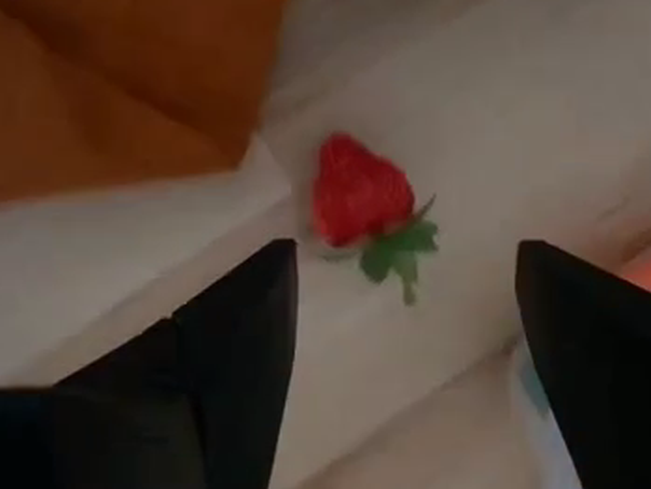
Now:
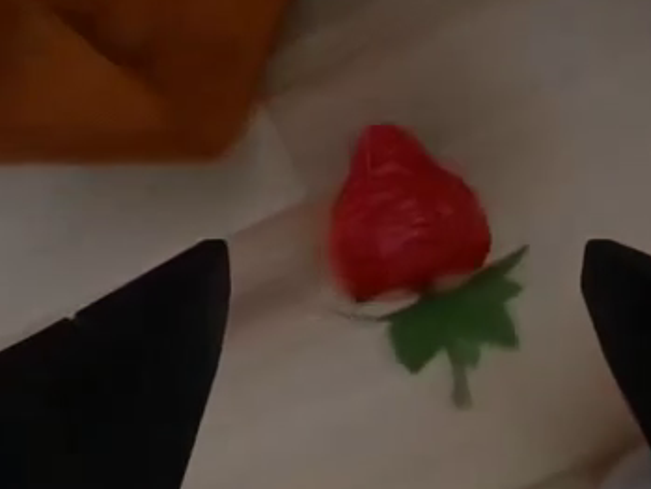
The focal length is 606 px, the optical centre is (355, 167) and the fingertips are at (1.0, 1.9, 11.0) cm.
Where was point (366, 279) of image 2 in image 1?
[340, 232]
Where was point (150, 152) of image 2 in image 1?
[198, 170]
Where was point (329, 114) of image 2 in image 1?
[301, 134]
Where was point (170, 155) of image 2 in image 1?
[210, 171]
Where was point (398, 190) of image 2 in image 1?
[353, 174]
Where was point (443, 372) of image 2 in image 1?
[395, 282]
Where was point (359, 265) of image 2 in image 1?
[334, 225]
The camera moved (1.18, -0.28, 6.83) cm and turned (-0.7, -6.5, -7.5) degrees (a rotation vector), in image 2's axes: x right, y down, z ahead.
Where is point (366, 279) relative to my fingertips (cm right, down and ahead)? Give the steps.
Same point in image 1: (340, 232)
Lens distortion: small
Without the rotation = (340, 232) rotated by (0.7, 6.5, 7.5) degrees = (401, 227)
Shift in y = 227 − 279 = -52 px
Pixels from centre = 227 − 167 = 60 px
Depth = (focal length × move down − pixels from centre × move ahead) / shift = (606 × (-0.28) − 60 × 6.83) / (-52) = (-169.68 − 409.8) / (-52) = -579.48 / (-52) = 11.1 cm
Right of the camera = (x − centre x) × depth / focal length = (366 − 355) × 11.1 / 606 = 0.2 cm
Down from the camera = (y − centre y) × depth / focal length = (279 − 167) × 11.1 / 606 = 2.1 cm
Offset = (right, down, depth) − fingertips = (0.2, 2.1, 11.1) − (1.0, 1.9, 11.0) = (-0.8, 0.2, 0.1) cm
Between the fingers? yes
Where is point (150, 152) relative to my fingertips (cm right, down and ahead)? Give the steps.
Same point in image 1: (198, 170)
Lens distortion: small
Without the rotation = (198, 170) rotated by (0.7, 6.5, 7.5) degrees = (271, 147)
Shift in x = 271 − 150 = 121 px
Pixels from centre = 271 − 355 = -84 px
Depth = (focal length × move right − pixels from centre × move ahead) / shift = (606 × 1.18 − (-84) × 6.83) / 121 = (715.08 − (-573.72)) / 121 = 1288.8 / 121 = 10.7 cm
Right of the camera = (x − centre x) × depth / focal length = (150 − 355) × 10.7 / 606 = -3.6 cm
Down from the camera = (y − centre y) × depth / focal length = (152 − 167) × 10.7 / 606 = -0.3 cm
Offset = (right, down, depth) − fingertips = (-3.6, -0.3, 10.7) − (1.0, 1.9, 11.0) = (-4.6, -2.2, -0.3) cm
Between the fingers? no
